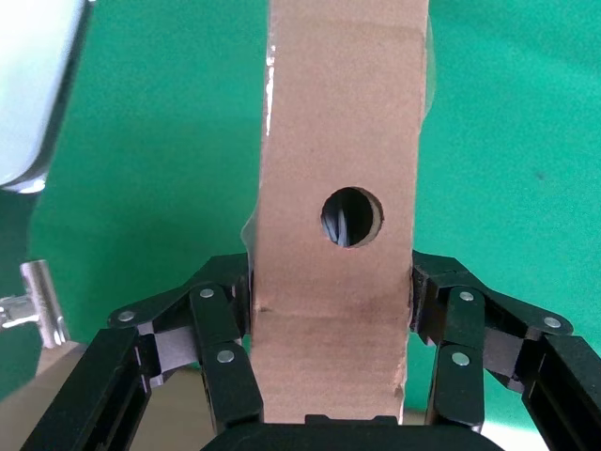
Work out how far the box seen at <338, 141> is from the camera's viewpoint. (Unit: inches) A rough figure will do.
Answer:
The box seen at <338, 141> sits about 5 in away.
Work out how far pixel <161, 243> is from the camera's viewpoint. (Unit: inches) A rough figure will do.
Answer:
Pixel <161, 243> sits about 15 in away.
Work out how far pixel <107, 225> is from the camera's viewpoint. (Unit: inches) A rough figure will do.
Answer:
Pixel <107, 225> sits about 15 in away.
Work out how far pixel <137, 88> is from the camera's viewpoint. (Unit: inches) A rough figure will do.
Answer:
Pixel <137, 88> sits about 15 in away.
